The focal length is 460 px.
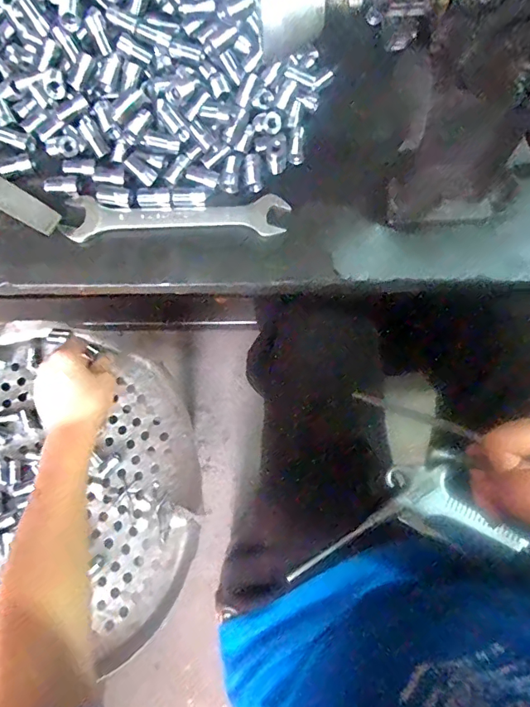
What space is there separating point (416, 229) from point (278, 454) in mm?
242

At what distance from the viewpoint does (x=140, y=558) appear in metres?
0.51

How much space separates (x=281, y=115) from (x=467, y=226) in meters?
0.17

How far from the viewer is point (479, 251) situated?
0.38 m

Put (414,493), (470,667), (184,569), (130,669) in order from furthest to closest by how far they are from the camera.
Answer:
(130,669) → (184,569) → (414,493) → (470,667)

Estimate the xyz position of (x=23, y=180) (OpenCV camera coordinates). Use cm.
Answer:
(-19.6, -14.0, 37.6)

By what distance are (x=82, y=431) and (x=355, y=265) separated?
277mm

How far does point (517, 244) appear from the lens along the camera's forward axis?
0.38 m

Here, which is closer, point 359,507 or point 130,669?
point 359,507

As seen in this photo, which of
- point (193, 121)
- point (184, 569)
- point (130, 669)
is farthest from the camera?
point (130, 669)

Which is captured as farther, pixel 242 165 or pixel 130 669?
pixel 130 669

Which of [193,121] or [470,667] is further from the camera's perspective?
[193,121]

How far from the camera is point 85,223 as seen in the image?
0.37m

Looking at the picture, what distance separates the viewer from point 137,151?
1.222 ft

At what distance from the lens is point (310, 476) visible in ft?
1.47

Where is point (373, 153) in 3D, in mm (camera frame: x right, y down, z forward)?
(89, -165, 382)

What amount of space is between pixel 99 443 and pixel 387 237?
39.1cm

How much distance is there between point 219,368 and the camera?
0.96 m

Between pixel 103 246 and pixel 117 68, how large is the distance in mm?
138

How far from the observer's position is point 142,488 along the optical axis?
1.725 feet

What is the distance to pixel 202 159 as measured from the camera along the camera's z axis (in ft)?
1.22

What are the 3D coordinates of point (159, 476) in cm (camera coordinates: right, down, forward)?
(-11.9, 13.9, 52.5)

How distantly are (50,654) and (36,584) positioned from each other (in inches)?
1.71
